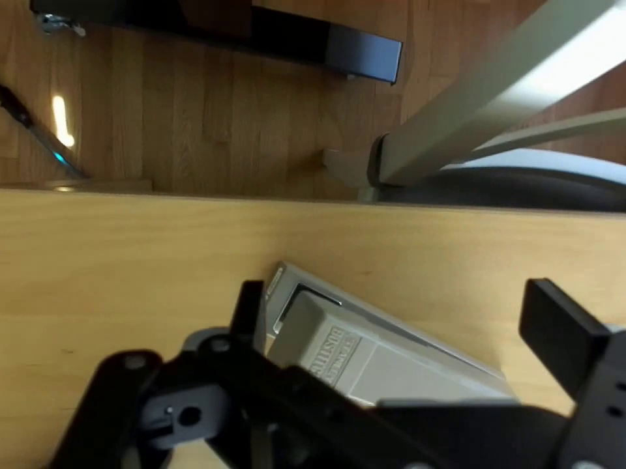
depth reading for the stapler seen at (x=403, y=374): 8.2in
depth reading for pixel (x=315, y=258): 9.8in
depth reading for pixel (x=200, y=312): 9.6in
